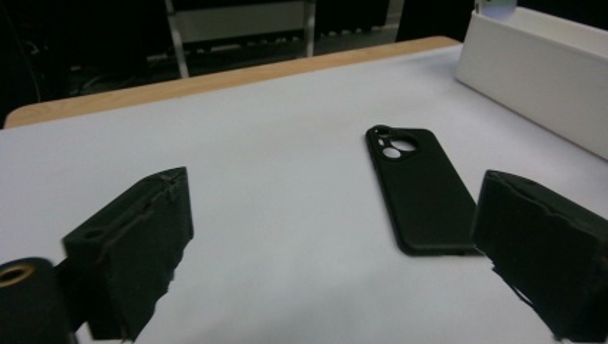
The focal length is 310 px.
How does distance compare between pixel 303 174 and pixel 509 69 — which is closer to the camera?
pixel 303 174

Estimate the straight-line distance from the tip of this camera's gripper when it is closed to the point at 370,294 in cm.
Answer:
12.8

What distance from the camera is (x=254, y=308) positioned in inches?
7.86

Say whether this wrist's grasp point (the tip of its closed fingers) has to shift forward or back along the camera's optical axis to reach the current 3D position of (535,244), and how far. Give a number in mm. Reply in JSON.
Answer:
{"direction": "back", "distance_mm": 41}

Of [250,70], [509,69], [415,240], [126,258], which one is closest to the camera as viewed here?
[126,258]

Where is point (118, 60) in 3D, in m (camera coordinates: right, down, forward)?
(-0.944, -0.568, 1.571)

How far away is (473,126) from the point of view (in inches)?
14.87

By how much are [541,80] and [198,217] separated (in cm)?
40.7

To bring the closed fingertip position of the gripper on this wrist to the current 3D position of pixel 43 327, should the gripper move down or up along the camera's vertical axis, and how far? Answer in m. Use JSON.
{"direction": "down", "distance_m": 0.016}

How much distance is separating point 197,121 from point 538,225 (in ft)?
1.145

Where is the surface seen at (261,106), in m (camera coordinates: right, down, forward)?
(-0.053, -0.083, 0.393)

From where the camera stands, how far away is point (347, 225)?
10.02 inches

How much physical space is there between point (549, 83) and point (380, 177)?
0.808 ft

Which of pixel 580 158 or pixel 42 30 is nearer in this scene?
pixel 580 158

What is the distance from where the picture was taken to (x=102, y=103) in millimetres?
417

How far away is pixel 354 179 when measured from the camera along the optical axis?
11.68 inches

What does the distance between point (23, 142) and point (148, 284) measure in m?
0.358

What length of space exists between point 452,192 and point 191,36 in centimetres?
165.0

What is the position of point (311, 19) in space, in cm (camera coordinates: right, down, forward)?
(4.5, -87.5, 177.3)

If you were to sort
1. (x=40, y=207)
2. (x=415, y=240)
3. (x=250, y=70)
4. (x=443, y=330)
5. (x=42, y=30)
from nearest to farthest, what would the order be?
(x=443, y=330), (x=415, y=240), (x=40, y=207), (x=250, y=70), (x=42, y=30)

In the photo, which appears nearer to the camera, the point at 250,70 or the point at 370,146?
the point at 370,146

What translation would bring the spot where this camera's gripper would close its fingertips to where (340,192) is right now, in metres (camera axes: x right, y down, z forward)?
(0.023, 0.011, 0.169)

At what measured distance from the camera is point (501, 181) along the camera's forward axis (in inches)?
3.22

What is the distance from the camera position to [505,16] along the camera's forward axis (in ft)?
1.452

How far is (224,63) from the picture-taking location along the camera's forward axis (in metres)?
1.976

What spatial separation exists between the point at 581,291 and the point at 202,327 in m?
0.188

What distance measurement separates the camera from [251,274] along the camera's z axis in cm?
21.8
